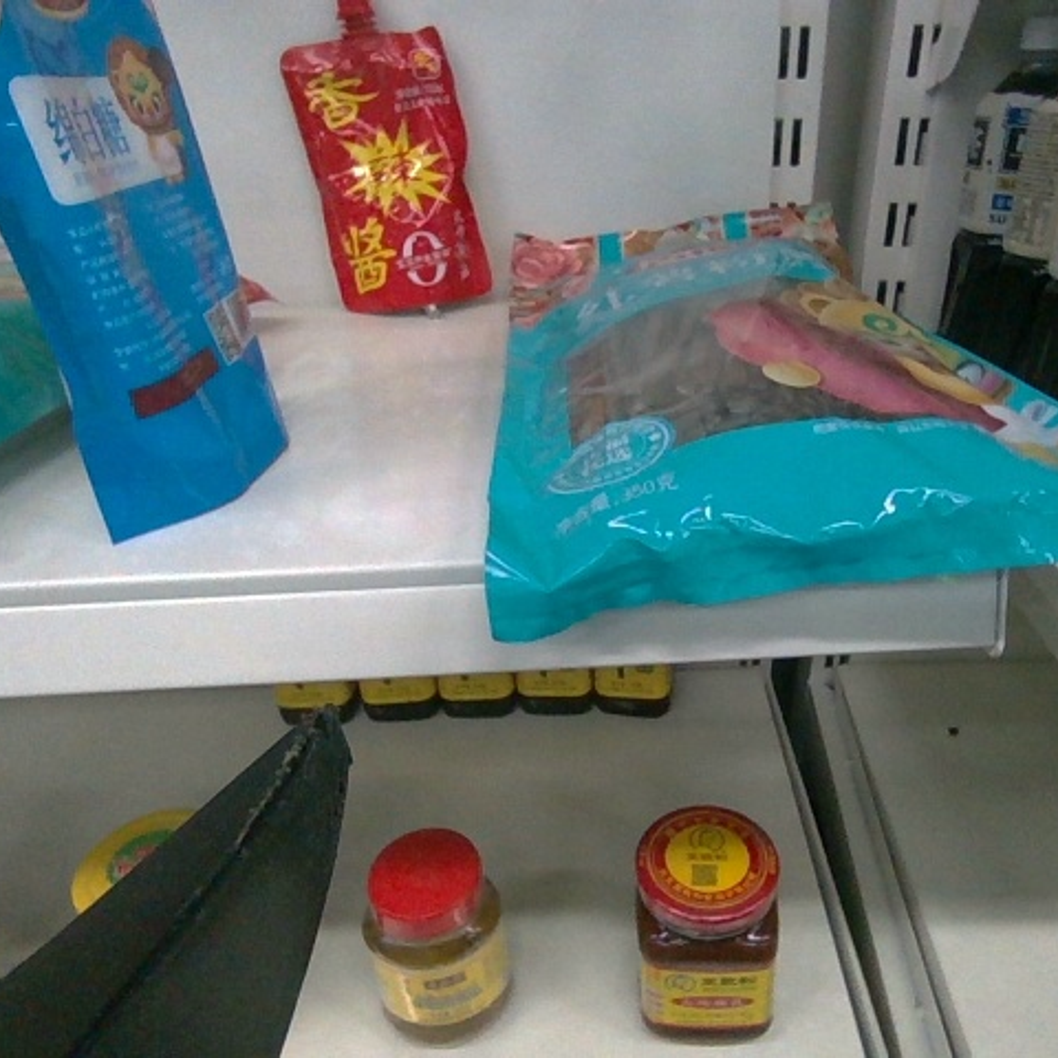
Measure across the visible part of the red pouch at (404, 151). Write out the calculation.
Real size ≈ 9.4 cm
Opposite edges: (314, 174), (468, 135)
Size in pixels = sqrt((468 - 314)^2 + (174 - 135)^2) = 159 px
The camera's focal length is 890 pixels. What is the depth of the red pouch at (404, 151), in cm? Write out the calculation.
Distance = focal length * real size / size in pixels = 890 * 9.4 / 159 = 52.6 cm
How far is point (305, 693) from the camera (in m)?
0.679
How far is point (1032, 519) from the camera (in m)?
0.251
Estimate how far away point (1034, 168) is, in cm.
44.9
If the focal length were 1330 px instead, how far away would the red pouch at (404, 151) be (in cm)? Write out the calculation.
Distance = focal length * real size / size in pixels = 1330 * 9.4 / 159 = 78.6 cm
